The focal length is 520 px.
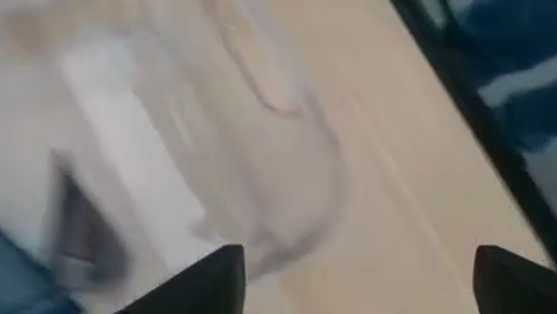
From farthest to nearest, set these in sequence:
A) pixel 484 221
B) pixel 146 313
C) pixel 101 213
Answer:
pixel 484 221, pixel 101 213, pixel 146 313

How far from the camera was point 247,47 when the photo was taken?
0.992ft

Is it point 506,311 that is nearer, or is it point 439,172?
point 506,311

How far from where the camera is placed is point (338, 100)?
0.30 meters

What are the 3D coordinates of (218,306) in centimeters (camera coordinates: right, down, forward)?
(-1.0, 2.5, 8.6)

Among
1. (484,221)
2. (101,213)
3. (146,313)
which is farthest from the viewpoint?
(484,221)

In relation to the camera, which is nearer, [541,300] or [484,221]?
[541,300]

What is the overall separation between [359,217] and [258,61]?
0.345ft

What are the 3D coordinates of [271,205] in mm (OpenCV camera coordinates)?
(-3, 26, 277)

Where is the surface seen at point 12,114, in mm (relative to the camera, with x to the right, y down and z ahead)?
(-131, -21, 267)

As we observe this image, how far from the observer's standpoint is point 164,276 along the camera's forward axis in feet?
0.84

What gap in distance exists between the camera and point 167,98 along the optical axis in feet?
0.93

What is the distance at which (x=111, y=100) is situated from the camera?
0.28 m

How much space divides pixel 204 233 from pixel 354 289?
84mm

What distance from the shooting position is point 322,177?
0.29 metres

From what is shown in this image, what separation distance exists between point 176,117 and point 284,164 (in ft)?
0.20

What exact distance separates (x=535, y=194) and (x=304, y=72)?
0.16 m

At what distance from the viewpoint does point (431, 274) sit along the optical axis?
281 mm

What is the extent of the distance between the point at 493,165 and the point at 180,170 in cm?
18.6

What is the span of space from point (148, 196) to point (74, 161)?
40 mm

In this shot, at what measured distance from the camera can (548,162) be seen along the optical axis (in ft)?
4.14

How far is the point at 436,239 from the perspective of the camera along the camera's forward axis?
0.29 m
